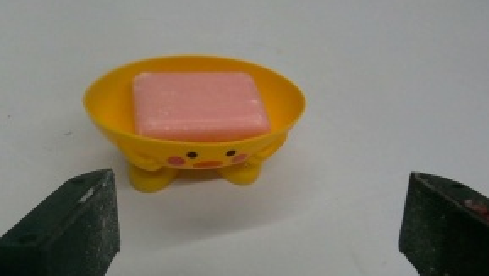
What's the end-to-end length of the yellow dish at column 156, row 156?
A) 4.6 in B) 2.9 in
A) 4.6 in
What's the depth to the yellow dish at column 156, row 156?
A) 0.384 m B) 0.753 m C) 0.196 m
C) 0.196 m
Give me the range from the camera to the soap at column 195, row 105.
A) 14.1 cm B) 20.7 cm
B) 20.7 cm
